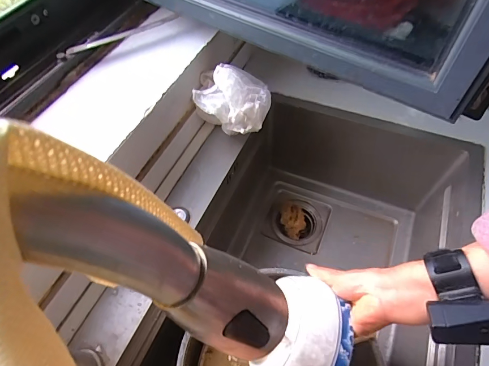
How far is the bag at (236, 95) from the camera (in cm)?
55.9
